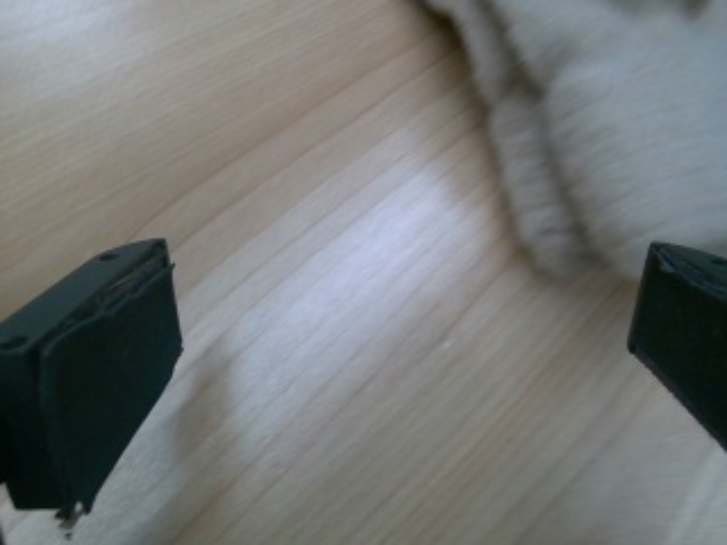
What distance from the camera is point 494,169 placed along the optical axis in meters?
0.153

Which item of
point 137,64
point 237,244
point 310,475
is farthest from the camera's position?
point 137,64

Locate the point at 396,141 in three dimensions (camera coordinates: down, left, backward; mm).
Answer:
(-41, -10, -153)

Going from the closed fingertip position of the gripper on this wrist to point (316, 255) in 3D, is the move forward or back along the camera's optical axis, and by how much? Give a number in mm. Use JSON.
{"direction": "forward", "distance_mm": 23}

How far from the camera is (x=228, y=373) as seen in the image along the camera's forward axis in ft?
0.389

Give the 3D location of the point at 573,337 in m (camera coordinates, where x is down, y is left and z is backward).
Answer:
(0.018, -0.057, -0.133)

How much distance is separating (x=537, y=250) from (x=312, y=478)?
0.281ft

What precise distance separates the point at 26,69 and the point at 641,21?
0.182m

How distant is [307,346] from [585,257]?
0.080 metres

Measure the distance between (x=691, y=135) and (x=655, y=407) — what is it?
71 mm

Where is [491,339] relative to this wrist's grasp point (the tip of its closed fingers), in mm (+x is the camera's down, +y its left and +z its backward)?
(16, -22, -18)

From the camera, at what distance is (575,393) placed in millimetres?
126

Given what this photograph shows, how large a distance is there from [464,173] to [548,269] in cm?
3.8

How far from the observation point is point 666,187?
11.8 centimetres

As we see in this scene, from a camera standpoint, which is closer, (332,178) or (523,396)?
(523,396)

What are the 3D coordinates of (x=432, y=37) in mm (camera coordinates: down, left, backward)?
(-83, -24, -173)

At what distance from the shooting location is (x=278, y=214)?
0.138 m

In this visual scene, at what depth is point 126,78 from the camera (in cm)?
15.2

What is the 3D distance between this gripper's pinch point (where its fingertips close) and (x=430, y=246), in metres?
0.030

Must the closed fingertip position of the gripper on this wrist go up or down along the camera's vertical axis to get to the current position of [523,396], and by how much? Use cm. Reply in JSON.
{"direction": "down", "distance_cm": 2.9}

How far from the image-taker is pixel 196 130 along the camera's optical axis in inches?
5.78

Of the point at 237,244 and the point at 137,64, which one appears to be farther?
the point at 137,64

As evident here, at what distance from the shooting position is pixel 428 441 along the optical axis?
117 mm

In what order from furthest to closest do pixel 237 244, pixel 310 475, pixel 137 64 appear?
1. pixel 137 64
2. pixel 237 244
3. pixel 310 475

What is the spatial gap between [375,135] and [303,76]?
3.2 cm

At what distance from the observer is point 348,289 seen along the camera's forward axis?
0.430ft

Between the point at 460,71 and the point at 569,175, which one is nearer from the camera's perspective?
the point at 569,175
